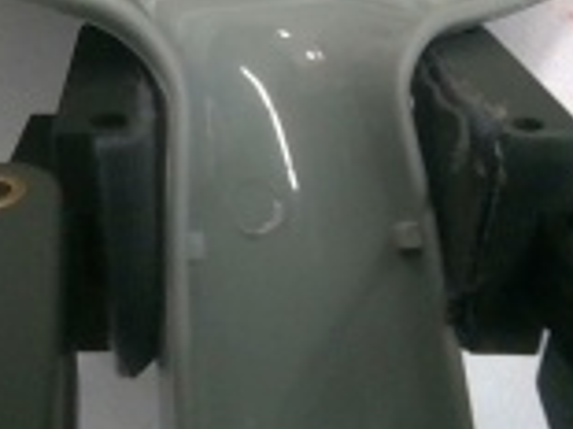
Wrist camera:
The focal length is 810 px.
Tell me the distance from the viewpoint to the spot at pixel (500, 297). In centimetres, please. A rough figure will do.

9 cm

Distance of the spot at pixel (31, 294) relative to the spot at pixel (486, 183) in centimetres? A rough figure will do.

5 cm

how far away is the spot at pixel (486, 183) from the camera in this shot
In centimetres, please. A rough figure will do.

8 cm

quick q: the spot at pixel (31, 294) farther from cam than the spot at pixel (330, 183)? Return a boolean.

false

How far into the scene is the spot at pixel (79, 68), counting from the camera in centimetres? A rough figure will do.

9 cm

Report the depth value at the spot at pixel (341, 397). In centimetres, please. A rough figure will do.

8 cm

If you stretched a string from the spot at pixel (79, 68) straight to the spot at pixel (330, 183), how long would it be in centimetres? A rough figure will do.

3 cm

